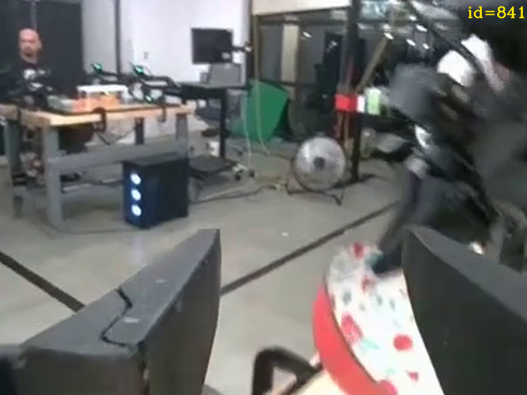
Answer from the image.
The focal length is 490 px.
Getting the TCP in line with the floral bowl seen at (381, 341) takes 5.8 cm right and 15.5 cm down.
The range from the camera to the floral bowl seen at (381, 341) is 30.9 cm.
